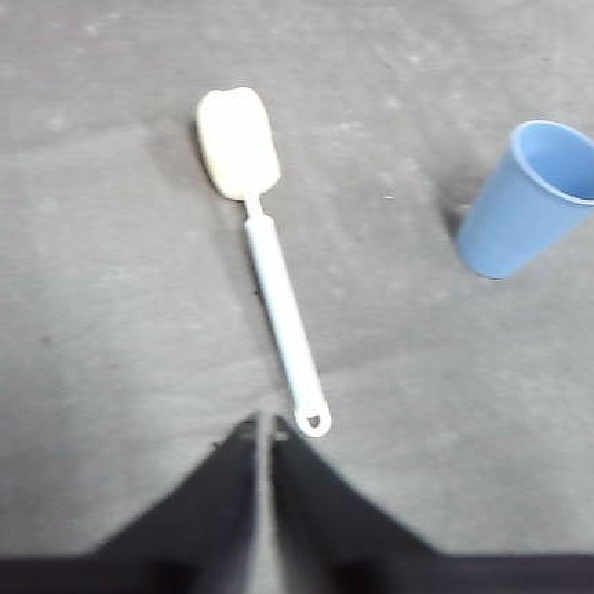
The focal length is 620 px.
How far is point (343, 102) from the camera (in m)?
0.595
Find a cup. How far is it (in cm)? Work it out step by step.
Position in the image: (536, 190)
Edge pixels: (501, 161), (558, 238)
Apparent span = sqrt((558 - 501)^2 + (238 - 161)^2) = 96 px
Actual span: about 7.1 cm
Distance = focal length * actual span / apparent span = 620 * 7.1 / 96 = 45.9 cm
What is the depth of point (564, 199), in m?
0.427
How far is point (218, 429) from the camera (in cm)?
38.2
